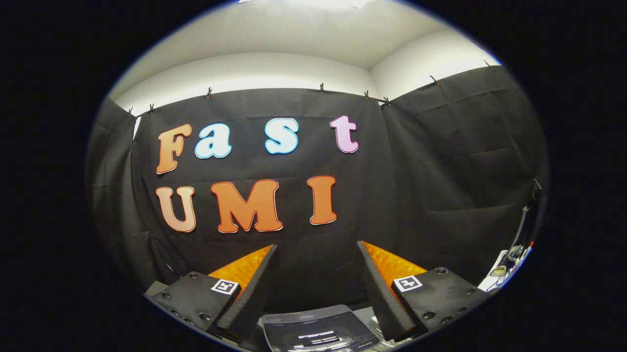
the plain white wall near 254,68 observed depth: 1050 mm
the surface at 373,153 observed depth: 1101 mm
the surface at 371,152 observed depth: 1095 mm
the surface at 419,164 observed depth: 988 mm
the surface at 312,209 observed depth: 903 mm
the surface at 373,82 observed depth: 1616 mm
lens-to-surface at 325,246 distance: 899 mm
